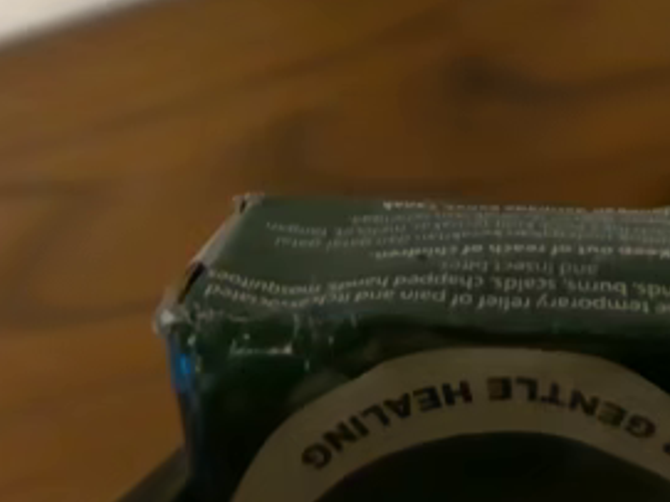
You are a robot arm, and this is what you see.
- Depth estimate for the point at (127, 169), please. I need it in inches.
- 11.5 in.
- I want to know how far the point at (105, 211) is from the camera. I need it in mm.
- 288 mm.
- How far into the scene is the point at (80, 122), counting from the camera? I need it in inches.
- 11.8 in.
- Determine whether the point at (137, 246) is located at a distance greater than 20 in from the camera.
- No.
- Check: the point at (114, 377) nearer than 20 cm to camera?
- No.
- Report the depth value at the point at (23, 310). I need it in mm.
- 283 mm.
